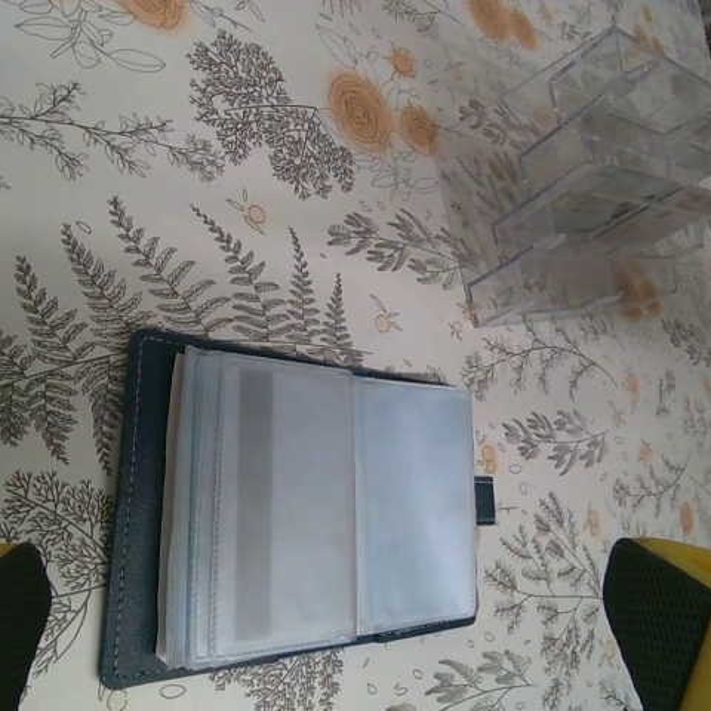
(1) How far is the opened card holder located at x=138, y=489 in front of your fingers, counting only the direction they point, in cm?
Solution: 6.7 cm.
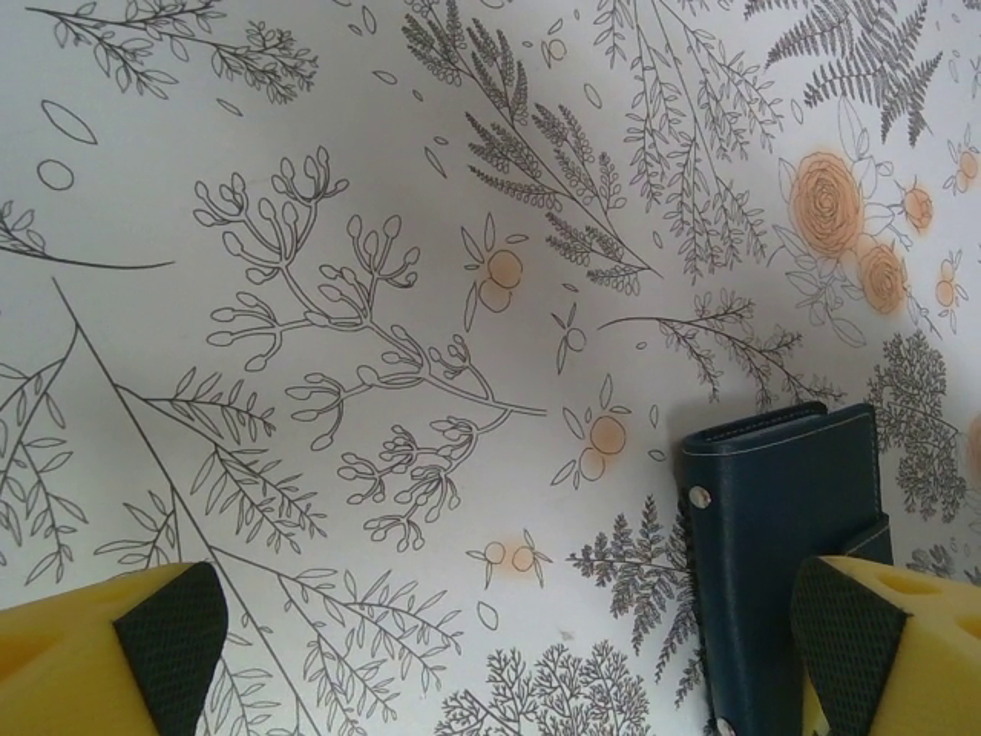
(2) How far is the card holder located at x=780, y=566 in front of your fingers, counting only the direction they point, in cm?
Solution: 6.6 cm.
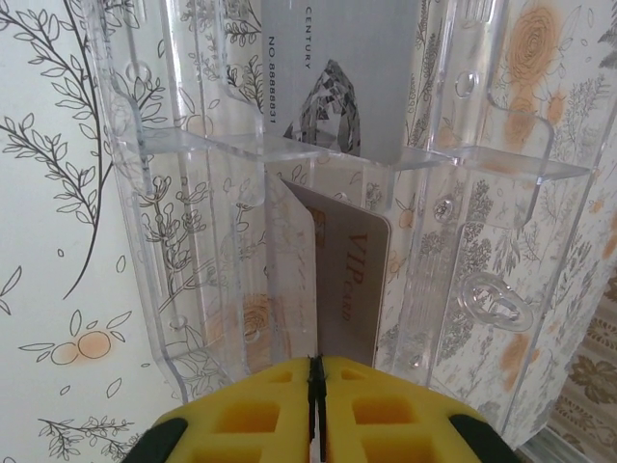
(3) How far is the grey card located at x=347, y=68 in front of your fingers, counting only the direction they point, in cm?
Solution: 2.9 cm.
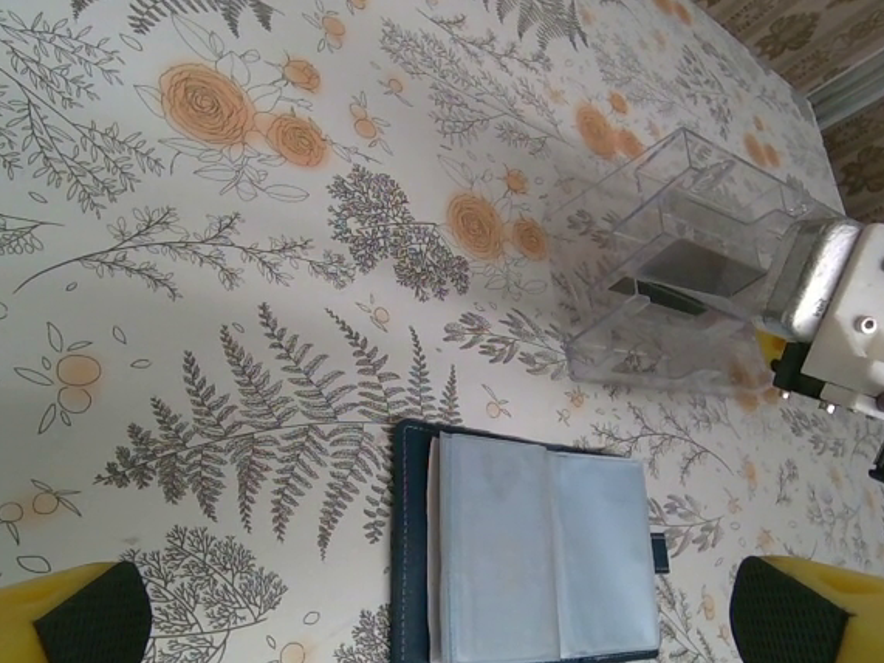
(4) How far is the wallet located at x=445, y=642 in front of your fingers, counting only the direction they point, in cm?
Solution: 9.2 cm.
